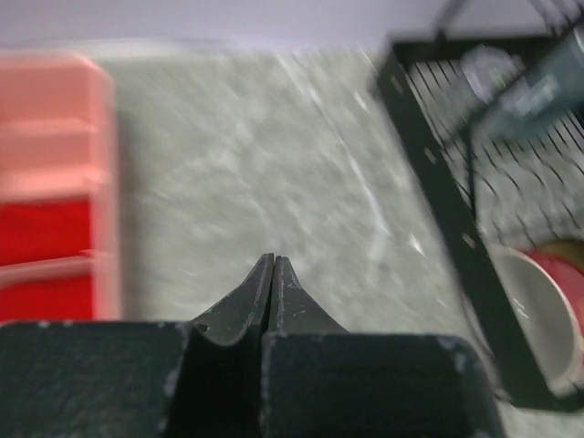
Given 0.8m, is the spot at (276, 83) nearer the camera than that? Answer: Yes.
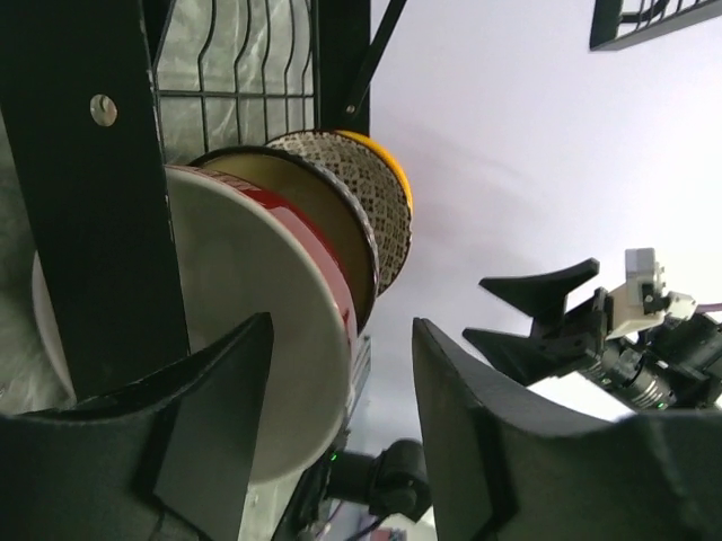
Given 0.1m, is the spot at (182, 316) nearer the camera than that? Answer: No.
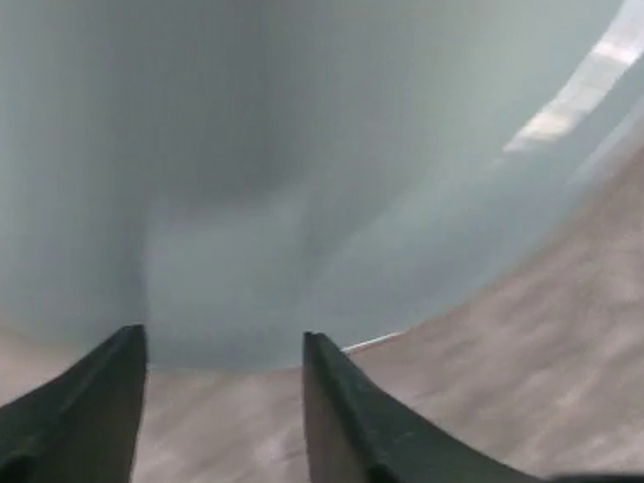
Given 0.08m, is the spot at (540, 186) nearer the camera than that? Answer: No.
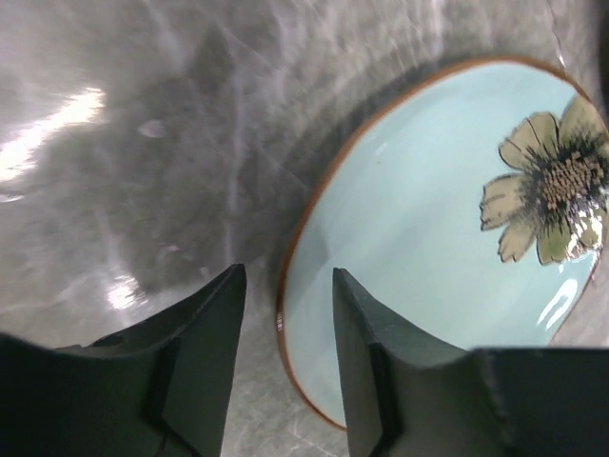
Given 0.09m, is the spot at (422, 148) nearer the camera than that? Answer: No.
